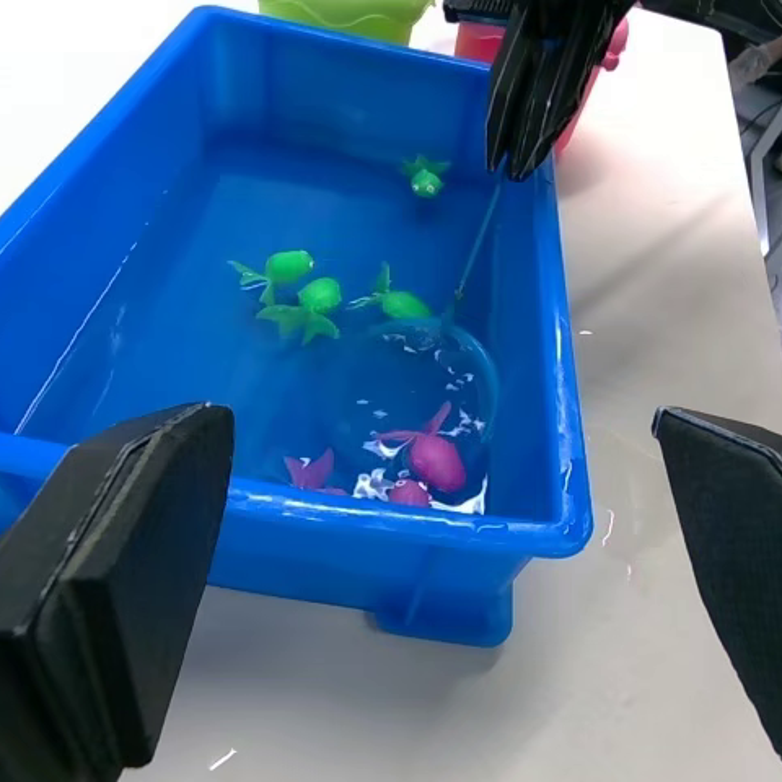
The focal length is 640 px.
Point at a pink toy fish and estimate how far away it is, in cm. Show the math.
Position in the image: (437, 465)
Edges: (420, 432), (449, 492)
Size in the image = √((449 − 420)² + (492 − 432)²) = 67 px
Real size ≈ 2.6 cm
Depth = focal length × real size / size in the image = 640 × 2.6 / 67 = 24.8 cm
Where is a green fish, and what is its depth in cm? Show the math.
Position in the image: (285, 267)
Edges: (240, 284), (306, 272)
Size in the image = √((306 − 240)² + (284 − 272)²) = 67 px
Real size ≈ 3.0 cm
Depth = focal length × real size / size in the image = 640 × 3.0 / 67 = 28.7 cm
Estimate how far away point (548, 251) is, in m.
0.231
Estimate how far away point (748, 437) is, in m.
0.078
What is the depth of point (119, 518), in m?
0.062
